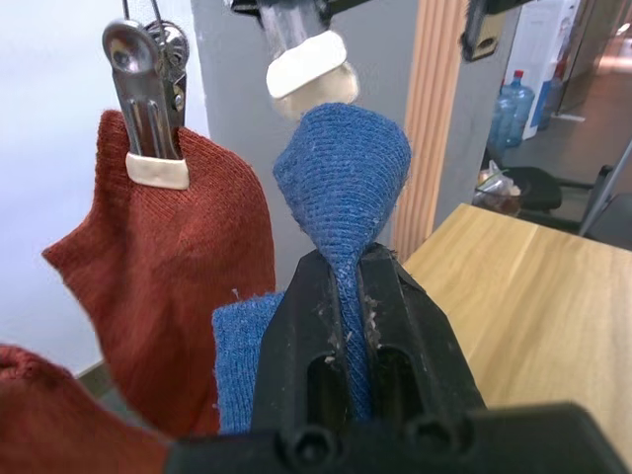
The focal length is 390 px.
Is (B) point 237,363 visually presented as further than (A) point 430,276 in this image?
No

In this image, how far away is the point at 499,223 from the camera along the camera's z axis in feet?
1.709

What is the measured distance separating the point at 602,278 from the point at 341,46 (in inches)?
17.85

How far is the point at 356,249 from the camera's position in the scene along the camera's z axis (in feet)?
0.286

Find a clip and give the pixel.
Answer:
(306, 62)

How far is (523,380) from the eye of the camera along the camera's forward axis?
0.319m

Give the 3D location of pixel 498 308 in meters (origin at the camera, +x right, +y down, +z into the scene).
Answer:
(0.180, 0.078, 0.389)

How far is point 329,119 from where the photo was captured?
0.328 feet

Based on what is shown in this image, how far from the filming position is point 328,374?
63mm

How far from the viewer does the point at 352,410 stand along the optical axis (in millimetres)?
65

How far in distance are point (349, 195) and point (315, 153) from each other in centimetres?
1.5

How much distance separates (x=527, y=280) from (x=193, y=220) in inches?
15.20

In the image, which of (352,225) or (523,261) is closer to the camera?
(352,225)

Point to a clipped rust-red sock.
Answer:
(173, 268)

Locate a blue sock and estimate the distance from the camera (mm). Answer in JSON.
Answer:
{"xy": [341, 177], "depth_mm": 93}

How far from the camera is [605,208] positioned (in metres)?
1.011

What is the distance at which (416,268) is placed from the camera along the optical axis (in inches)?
17.37

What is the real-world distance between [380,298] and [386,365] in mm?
13

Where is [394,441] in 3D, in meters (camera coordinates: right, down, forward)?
(0.010, 0.028, 0.051)

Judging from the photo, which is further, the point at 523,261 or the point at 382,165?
the point at 523,261
